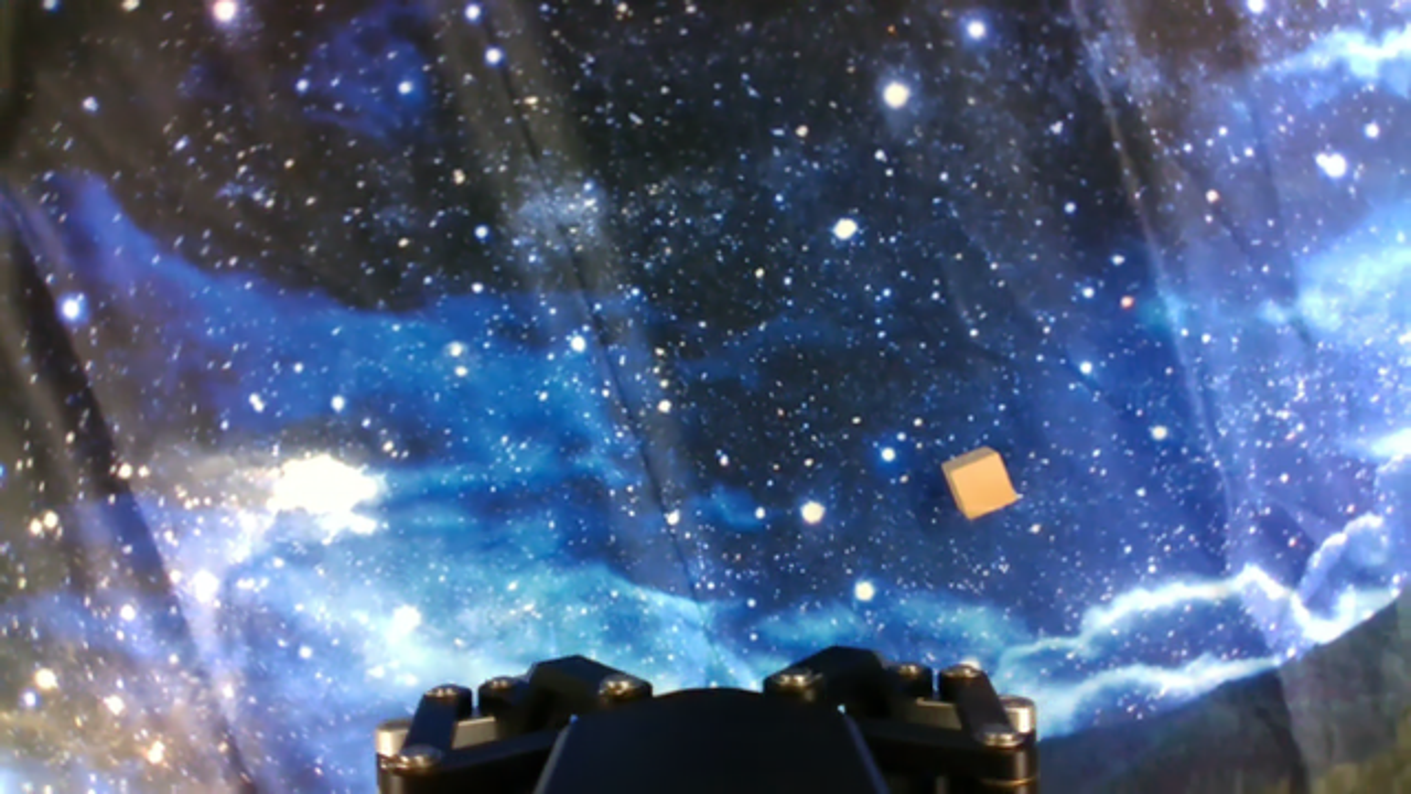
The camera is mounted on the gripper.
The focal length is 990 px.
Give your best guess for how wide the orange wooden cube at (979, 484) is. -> It measures about 2.2 centimetres.
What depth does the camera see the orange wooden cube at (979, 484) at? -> It's about 38.9 centimetres away.
